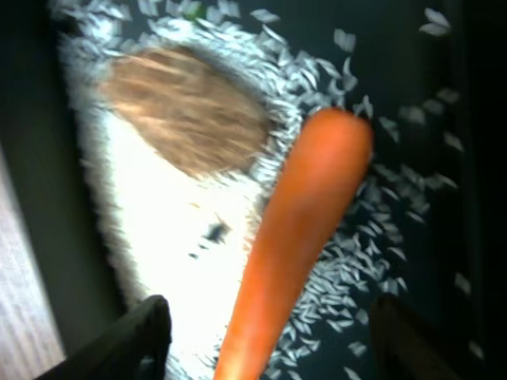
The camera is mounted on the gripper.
How far am I from the carrot located at <269, 305>, measured at the fingertips? 4.4 cm.
